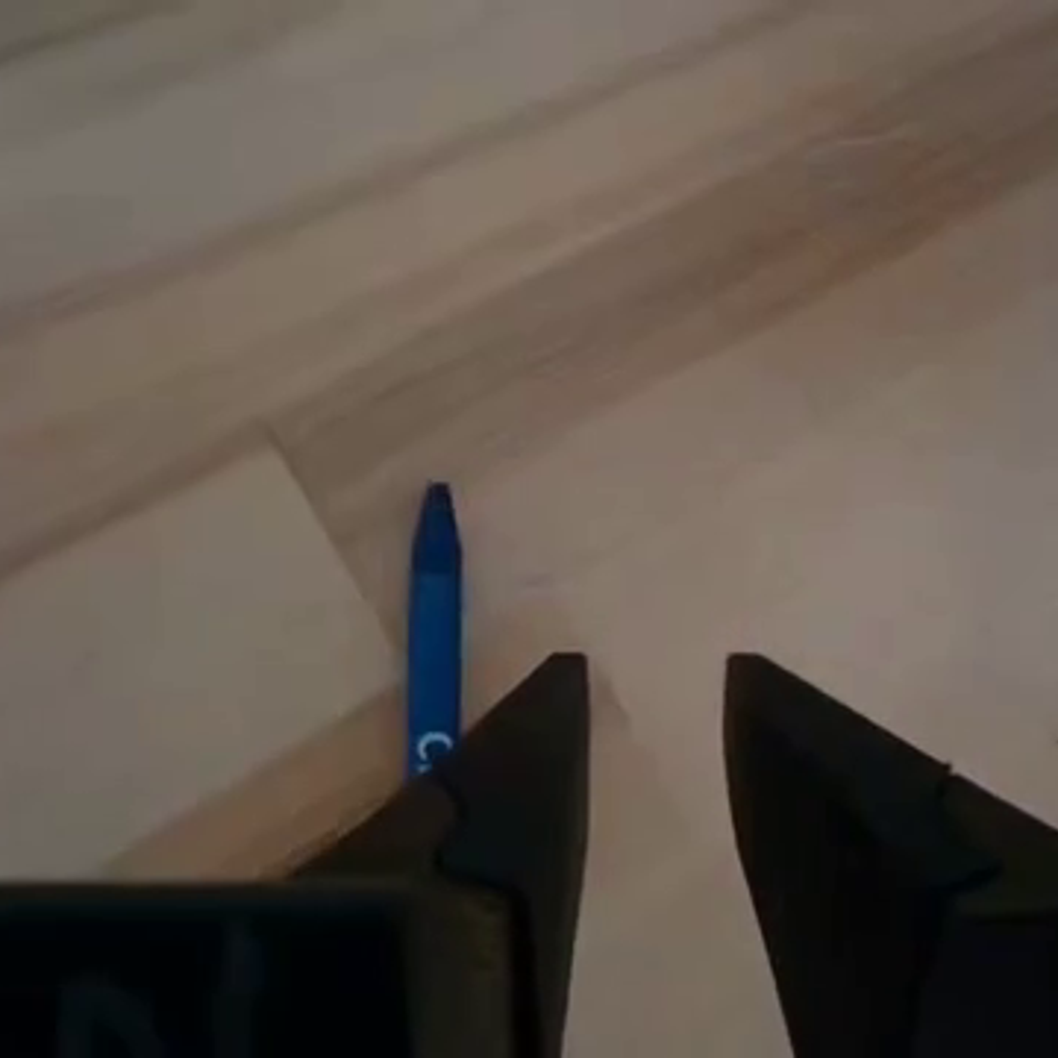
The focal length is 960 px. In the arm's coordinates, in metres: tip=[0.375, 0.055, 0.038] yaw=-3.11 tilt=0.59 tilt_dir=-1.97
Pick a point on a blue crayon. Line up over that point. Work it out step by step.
Blue crayon: pixel (439, 542)
Going straight down, the gripper lands at: (572, 707)
Gap right in the picture ≈ -0.022 m
Gap up in the picture ≈ 0.025 m
Picture right, in the arm's axes = (cos(yaw), sin(yaw)) = (cos(-3.11), sin(-3.11)) = (-1.000, -0.032)
Picture up, in the arm's axes = (-sin(yaw), cos(yaw)) = (0.032, -1.000)
Move = gap right × picture right + gap up × picture up = -0.022 × (-1.000, -0.032) + 0.025 × (0.032, -1.000) = (0.023, -0.024) m
Target = tip + move = (0.375, 0.055) + (0.023, -0.024) = (0.398, 0.031) m
Length of the move = √(0.023² + (-0.024)²) = 0.033 m
Lined up already (within 0.02 m)? 0.033 ≥ 0.02, so no
